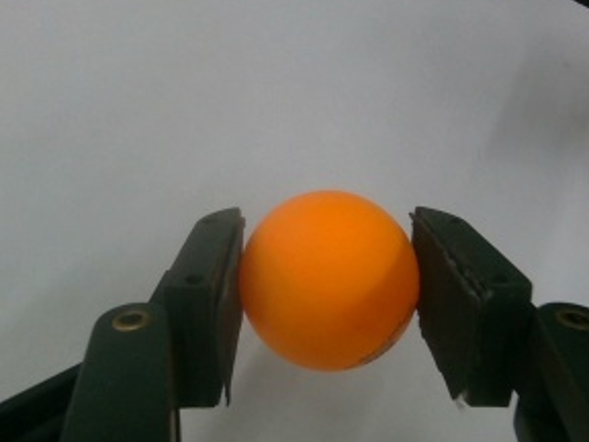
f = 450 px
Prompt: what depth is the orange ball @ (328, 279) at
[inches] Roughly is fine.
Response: 3 in.

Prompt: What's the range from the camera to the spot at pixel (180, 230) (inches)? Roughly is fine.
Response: 6 in.

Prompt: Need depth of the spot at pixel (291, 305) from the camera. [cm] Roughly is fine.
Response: 8 cm.

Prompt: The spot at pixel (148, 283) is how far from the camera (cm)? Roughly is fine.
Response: 15 cm.

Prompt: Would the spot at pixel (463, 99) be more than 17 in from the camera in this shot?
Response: No.

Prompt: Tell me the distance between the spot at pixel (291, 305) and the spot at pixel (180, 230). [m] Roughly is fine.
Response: 0.09 m.

